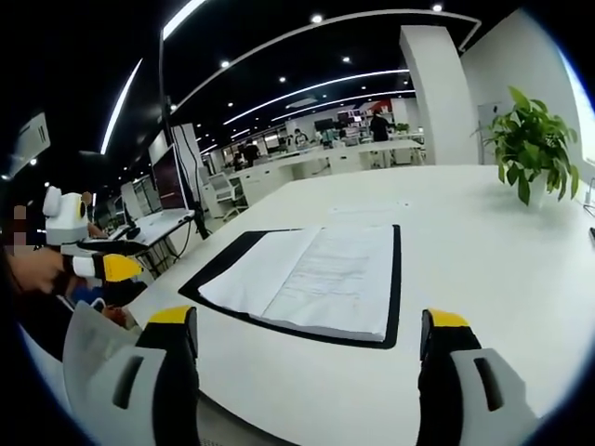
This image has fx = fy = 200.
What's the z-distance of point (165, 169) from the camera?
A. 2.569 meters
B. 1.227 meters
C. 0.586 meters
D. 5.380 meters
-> C.
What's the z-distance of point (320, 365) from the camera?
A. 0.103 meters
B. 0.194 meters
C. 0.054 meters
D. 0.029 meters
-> B.
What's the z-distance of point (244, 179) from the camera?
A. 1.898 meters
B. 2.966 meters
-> B.
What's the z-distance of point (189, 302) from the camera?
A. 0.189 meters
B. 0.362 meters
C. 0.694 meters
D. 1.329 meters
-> B.
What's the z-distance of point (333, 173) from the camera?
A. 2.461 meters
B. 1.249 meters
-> A.
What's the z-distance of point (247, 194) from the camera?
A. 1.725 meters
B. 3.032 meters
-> B.
